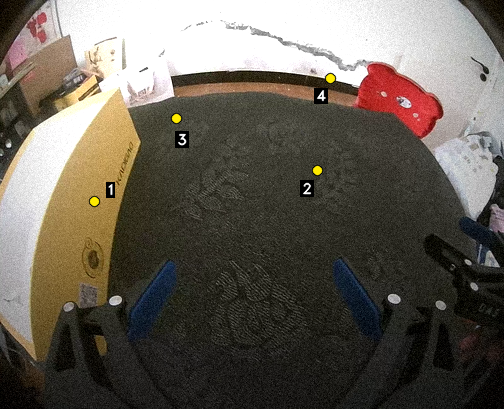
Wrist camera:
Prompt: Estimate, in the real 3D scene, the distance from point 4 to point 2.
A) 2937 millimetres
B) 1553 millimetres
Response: B

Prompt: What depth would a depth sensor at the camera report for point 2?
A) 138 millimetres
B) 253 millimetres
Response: B

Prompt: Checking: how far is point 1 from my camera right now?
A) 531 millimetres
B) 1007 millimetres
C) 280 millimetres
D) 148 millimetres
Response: D

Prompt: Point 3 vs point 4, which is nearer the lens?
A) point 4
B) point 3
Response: B

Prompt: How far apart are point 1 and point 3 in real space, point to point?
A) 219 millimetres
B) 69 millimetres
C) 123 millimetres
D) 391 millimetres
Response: A

